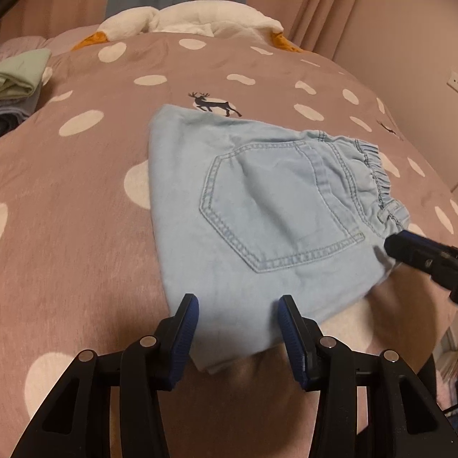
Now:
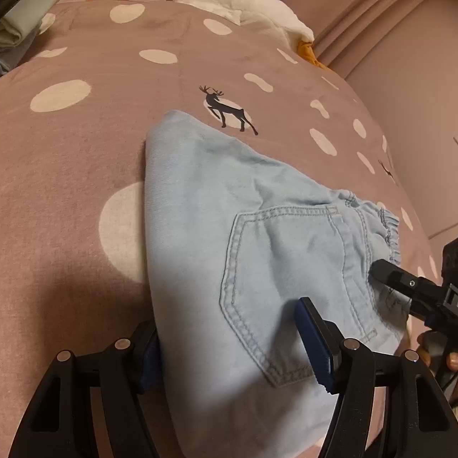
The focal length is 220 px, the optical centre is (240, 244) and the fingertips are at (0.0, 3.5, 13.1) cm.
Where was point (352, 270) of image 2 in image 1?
[329, 185]
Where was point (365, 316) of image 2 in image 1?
[347, 219]
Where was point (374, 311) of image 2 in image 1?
[360, 219]
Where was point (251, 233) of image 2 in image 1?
[226, 165]
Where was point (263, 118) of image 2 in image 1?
[247, 105]
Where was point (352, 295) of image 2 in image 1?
[331, 204]
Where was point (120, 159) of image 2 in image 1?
[133, 150]
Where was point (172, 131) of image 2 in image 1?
[161, 118]
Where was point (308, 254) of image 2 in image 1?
[273, 171]
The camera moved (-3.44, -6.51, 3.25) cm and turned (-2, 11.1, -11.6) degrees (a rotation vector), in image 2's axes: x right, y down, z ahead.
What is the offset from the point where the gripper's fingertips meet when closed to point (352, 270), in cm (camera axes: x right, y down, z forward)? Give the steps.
In image 1: (329, 185)
Lens distortion: too large to triangulate
Depth by eye ≈ 14.4 cm
Right of the camera ≈ 8.2 cm
Down from the camera ≈ 1.9 cm
From the fingertips = (right, down, depth) - fingertips = (8.2, 1.9, 14.4) - (0.0, 3.5, 13.1) = (8.2, -1.6, 1.3) cm
If I closed now, would that point be between the fingertips? no
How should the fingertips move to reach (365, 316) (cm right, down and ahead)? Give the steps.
In image 1: (347, 219)
Lens distortion: too large to triangulate
Depth by eye ≈ 14.0 cm
Right of the camera ≈ 9.4 cm
Down from the camera ≈ 5.4 cm
From the fingertips = (right, down, depth) - fingertips = (9.4, 5.4, 14.0) - (0.0, 3.5, 13.1) = (9.4, 1.9, 0.9) cm
If I closed now, would that point be between the fingertips? no
